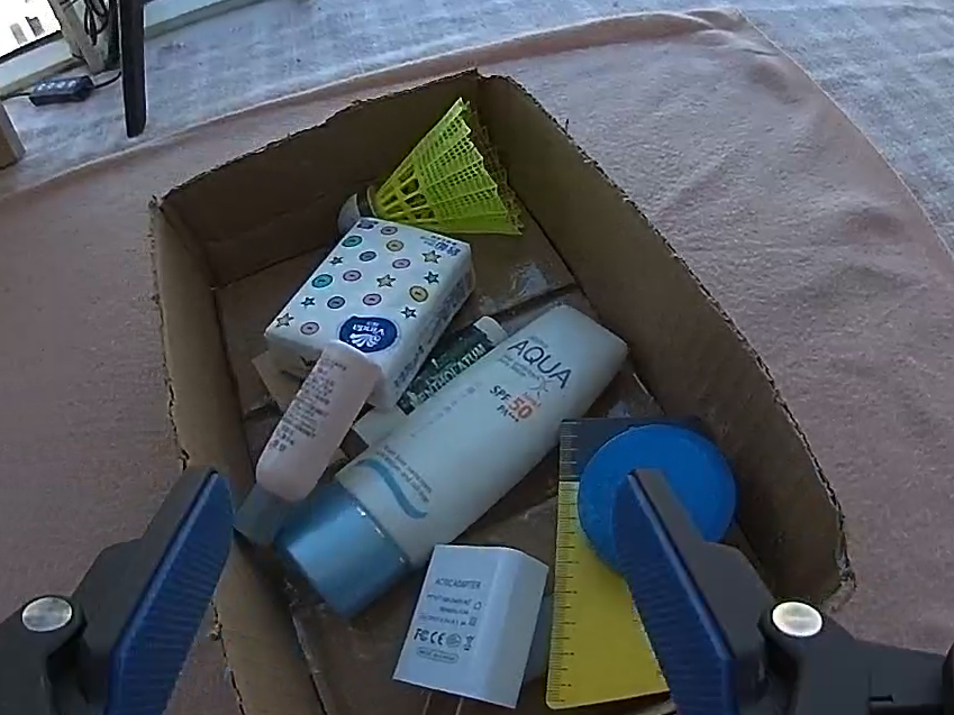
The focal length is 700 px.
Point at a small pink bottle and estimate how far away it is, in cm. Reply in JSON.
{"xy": [318, 410], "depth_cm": 22.0}
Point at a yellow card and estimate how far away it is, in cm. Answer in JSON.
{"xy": [594, 629], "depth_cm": 18.8}
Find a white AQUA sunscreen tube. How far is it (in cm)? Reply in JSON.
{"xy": [479, 429], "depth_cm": 23.2}
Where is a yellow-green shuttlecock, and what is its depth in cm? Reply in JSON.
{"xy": [455, 182], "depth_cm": 28.5}
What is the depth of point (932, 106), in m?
0.340
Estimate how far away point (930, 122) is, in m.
0.331
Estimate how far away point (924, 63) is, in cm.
36.7
